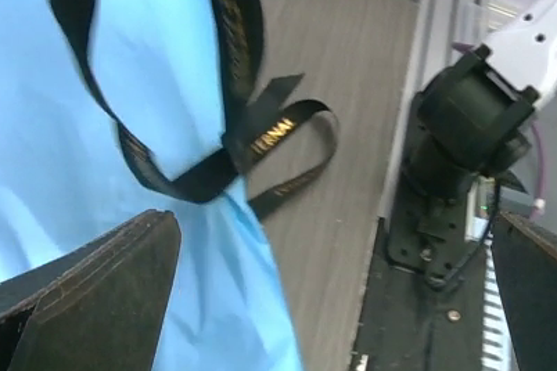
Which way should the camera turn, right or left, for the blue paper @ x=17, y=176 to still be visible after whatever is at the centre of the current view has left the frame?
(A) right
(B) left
(B)
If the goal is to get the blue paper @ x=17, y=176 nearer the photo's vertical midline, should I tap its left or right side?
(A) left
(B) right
(A)
